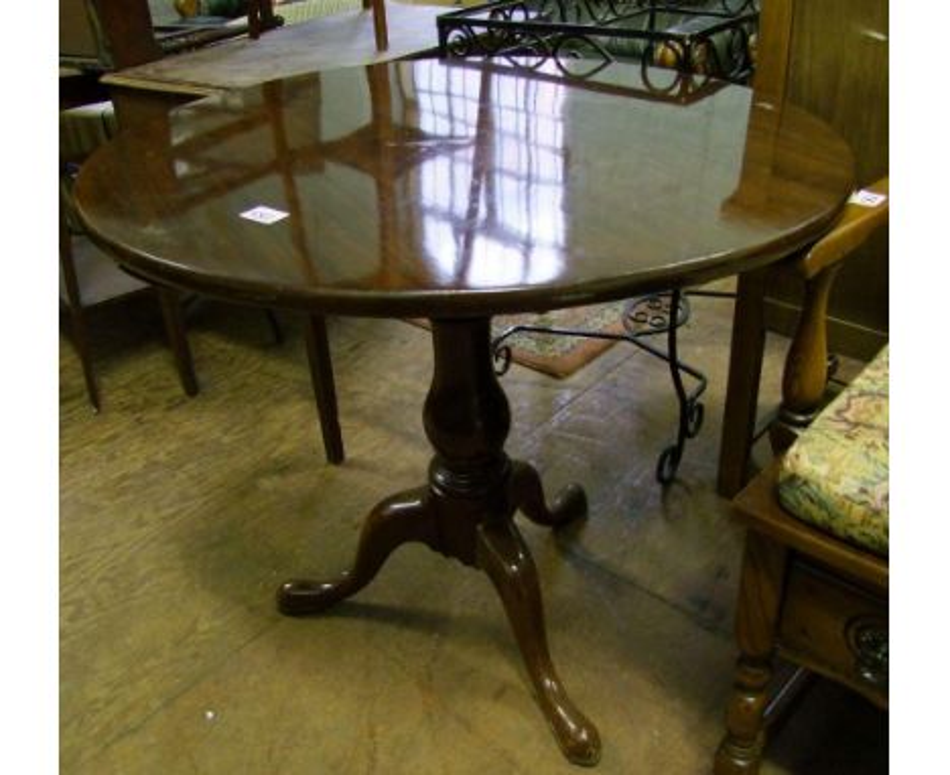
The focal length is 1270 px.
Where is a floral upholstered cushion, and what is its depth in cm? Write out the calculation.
Location: (845, 463)
Edges: (831, 532), (886, 347)
Size in pixels = sqrt((886 - 831)^2 + (532 - 347)^2) = 193 px
Physical size: about 20.9 cm
Depth = focal length * physical size / size in pixels = 1270 * 20.9 / 193 = 137.5 cm
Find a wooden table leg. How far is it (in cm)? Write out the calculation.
Location: (469, 518)
Edges: (433, 323), (575, 761)
Size in pixels = sqrt((575 - 433)^2 + (761 - 323)^2) = 460 px
Physical size: about 61.7 cm
Depth = focal length * physical size / size in pixels = 1270 * 61.7 / 460 = 170.3 cm
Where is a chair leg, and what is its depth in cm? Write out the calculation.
Location: (78, 315)
Edges: (61, 222), (96, 410)
Size in pixels = sqrt((96 - 61)^2 + (410 - 222)^2) = 191 px
Physical size: about 34.0 cm
Depth = focal length * physical size / size in pixels = 1270 * 34.0 / 191 = 226.1 cm
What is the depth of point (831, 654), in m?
1.440
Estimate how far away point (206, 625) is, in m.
1.821
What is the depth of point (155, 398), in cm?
235.5
